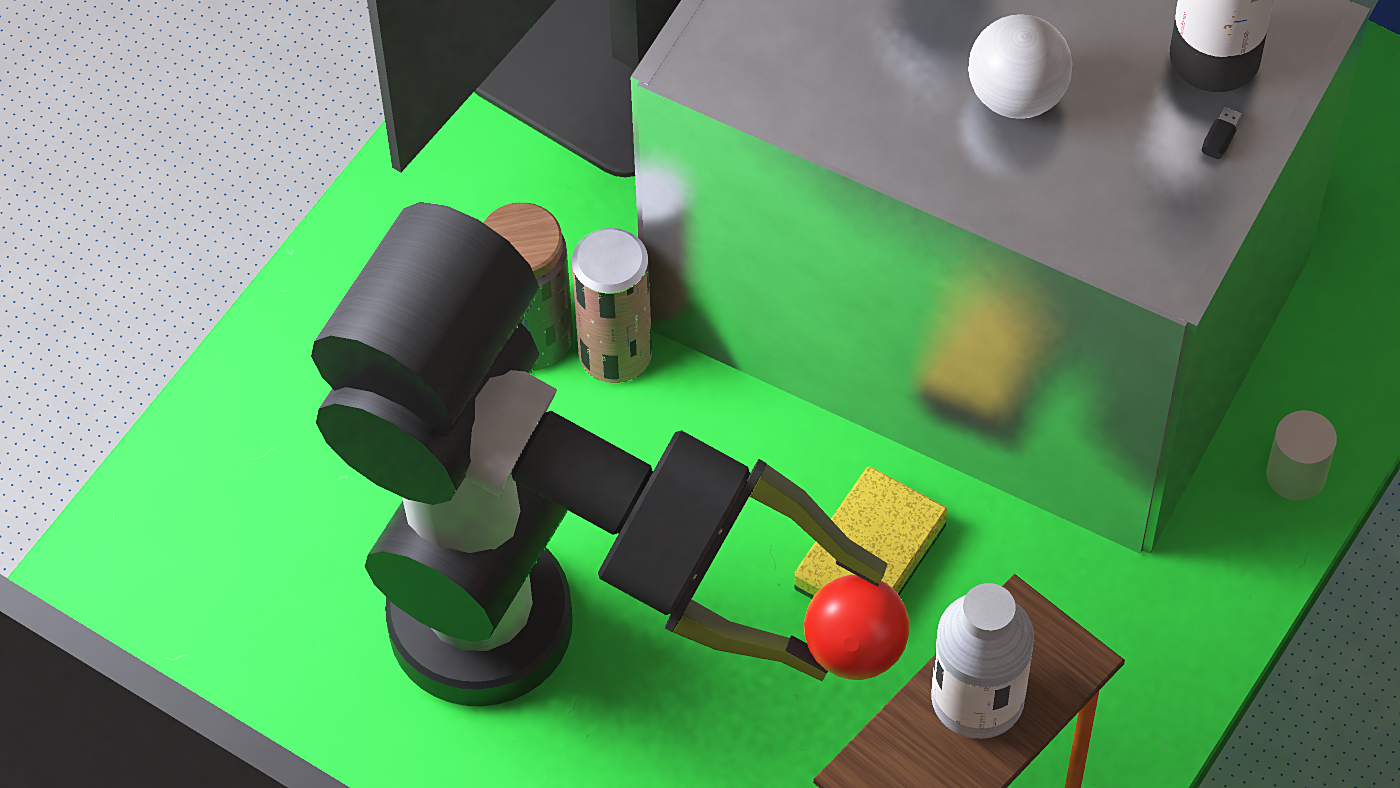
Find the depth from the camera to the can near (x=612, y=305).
2.6 m

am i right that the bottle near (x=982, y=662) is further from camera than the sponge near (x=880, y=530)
no

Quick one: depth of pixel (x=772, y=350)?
2.7 m

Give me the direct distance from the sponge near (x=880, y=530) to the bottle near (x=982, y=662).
0.5 m

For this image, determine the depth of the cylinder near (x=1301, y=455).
2.6 m

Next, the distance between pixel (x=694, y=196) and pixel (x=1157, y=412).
0.3 m

